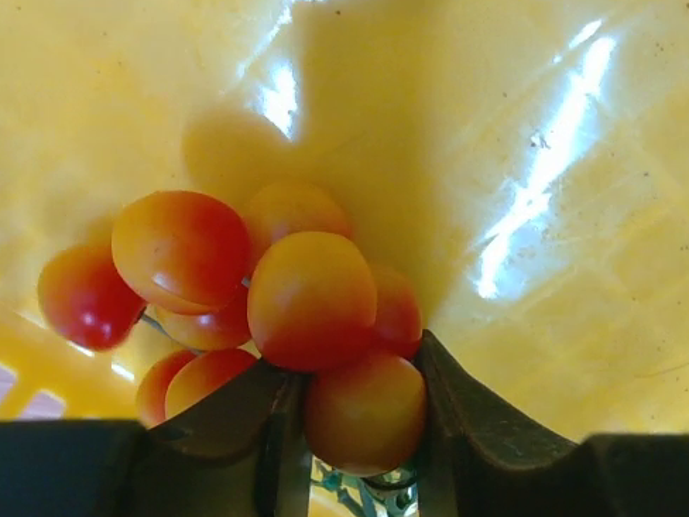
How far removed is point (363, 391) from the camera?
103 millimetres

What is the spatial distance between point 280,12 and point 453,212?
0.057m

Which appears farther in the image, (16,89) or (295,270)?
(16,89)

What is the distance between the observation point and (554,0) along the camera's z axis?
0.103 meters

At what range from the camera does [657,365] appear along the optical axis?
5.83 inches

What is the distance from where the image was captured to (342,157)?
125 mm

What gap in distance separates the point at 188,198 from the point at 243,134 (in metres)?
0.022

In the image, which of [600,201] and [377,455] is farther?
[600,201]

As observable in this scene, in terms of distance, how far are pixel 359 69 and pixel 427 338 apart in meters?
0.061

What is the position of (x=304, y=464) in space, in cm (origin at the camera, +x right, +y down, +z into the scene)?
(-0.8, 4.0, 10.6)

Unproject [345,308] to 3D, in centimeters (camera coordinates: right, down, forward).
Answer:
(0.0, 0.9, 10.1)

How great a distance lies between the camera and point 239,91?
119 mm

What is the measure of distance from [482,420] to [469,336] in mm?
69

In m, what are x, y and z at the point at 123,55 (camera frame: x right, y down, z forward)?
(-0.046, -0.042, 0.117)

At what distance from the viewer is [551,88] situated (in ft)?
0.367

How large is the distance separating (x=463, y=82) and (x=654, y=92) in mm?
39

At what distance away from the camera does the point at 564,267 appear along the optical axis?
0.441 feet

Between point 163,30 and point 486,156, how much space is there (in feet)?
0.238

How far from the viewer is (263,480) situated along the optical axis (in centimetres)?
6.4

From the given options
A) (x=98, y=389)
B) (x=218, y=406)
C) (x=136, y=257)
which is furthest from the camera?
(x=98, y=389)

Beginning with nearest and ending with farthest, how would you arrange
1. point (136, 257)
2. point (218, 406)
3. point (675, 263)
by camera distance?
point (218, 406), point (136, 257), point (675, 263)

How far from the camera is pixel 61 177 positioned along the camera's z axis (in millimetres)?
134

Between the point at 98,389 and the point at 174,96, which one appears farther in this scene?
the point at 98,389
